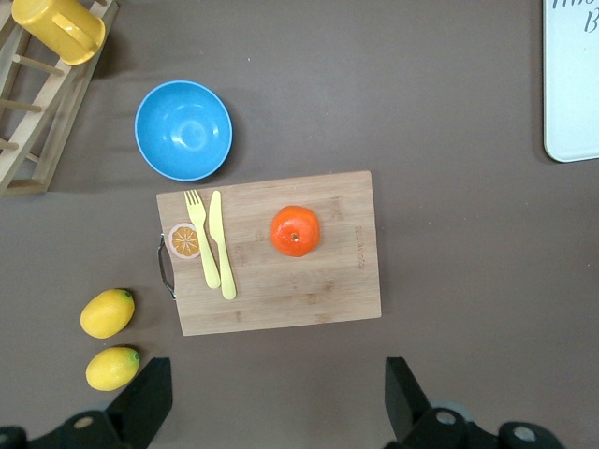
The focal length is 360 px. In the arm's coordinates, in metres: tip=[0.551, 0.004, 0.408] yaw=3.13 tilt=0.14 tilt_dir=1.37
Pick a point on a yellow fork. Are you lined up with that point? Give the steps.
Yellow fork: at (202, 238)
Going straight down, the gripper lands at: (301, 218)
Gap right in the image ≈ -0.155 m
Gap up in the image ≈ -0.038 m
Image right, in the arm's axes = (cos(yaw), sin(yaw)) = (cos(3.13), sin(3.13)) = (-1.000, 0.012)
Image up, in the arm's axes = (-sin(yaw), cos(yaw)) = (-0.012, -1.000)
Move = gap right * image right + gap up * image up = -0.155 * (-1.000, 0.012) + (-0.038) * (-0.012, -1.000) = (0.155, 0.036) m
Target = tip + move = (0.551, 0.004) + (0.155, 0.036) = (0.706, 0.040) m
Distance to move = sqrt(0.155^2 + 0.036^2) = 0.159 m
Lined up (within 0.02 m)? 0.159 >= 0.02, so no
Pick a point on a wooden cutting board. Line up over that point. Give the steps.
Wooden cutting board: at (271, 299)
Going straight down, the gripper lands at: (301, 218)
Gap right in the image ≈ -0.052 m
Gap up in the image ≈ -0.142 m
Image right, in the arm's axes = (cos(yaw), sin(yaw)) = (cos(3.13), sin(3.13)) = (-1.000, 0.012)
Image up, in the arm's axes = (-sin(yaw), cos(yaw)) = (-0.012, -1.000)
Move = gap right * image right + gap up * image up = -0.052 * (-1.000, 0.012) + (-0.142) * (-0.012, -1.000) = (0.054, 0.141) m
Target = tip + move = (0.551, 0.004) + (0.054, 0.141) = (0.605, 0.145) m
Distance to move = sqrt(0.054^2 + 0.141^2) = 0.151 m
Lined up before the move (within 0.02 m)? 0.151 >= 0.02, so no
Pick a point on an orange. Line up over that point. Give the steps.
Orange: at (295, 232)
Going straight down, the gripper lands at: (301, 218)
Gap right in the image ≈ -0.009 m
Gap up in the image ≈ -0.019 m
Image right, in the arm's axes = (cos(yaw), sin(yaw)) = (cos(3.13), sin(3.13)) = (-1.000, 0.012)
Image up, in the arm's axes = (-sin(yaw), cos(yaw)) = (-0.012, -1.000)
Move = gap right * image right + gap up * image up = -0.009 * (-1.000, 0.012) + (-0.019) * (-0.012, -1.000) = (0.009, 0.019) m
Target = tip + move = (0.551, 0.004) + (0.009, 0.019) = (0.560, 0.023) m
Distance to move = sqrt(0.009^2 + 0.019^2) = 0.021 m
Lined up before the move (within 0.02 m)? 0.021 >= 0.02, so no
